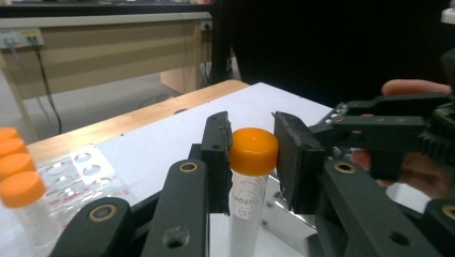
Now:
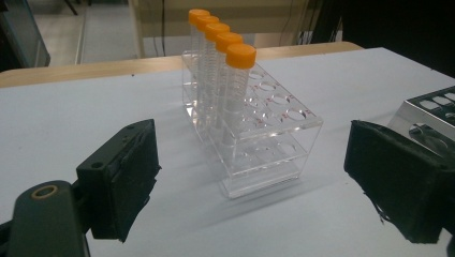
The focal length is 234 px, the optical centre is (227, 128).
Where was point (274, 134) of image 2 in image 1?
out of view
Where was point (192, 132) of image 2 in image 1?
out of view
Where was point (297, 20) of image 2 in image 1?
[195, 54]
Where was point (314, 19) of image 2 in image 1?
[210, 51]
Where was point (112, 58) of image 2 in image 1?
out of view
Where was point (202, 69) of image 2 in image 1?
hidden
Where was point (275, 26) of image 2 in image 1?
[175, 62]
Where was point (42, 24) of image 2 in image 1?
out of view
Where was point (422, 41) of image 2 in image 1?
[296, 61]
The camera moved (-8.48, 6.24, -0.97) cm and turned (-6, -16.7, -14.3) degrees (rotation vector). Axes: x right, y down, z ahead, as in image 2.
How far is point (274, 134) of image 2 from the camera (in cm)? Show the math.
In image 1: out of view, so can't triangulate
Depth by eye ≈ 17.7 cm
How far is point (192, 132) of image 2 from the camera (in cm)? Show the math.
In image 1: out of view, so can't triangulate
Depth by eye ≈ 27.4 cm
